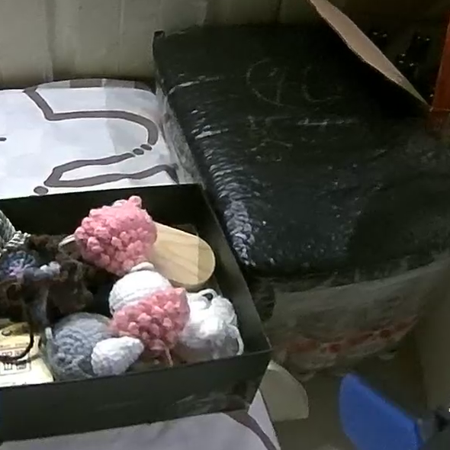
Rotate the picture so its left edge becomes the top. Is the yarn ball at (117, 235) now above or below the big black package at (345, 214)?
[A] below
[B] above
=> [B] above
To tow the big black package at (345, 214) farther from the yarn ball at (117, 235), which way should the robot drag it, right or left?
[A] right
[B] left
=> [A] right
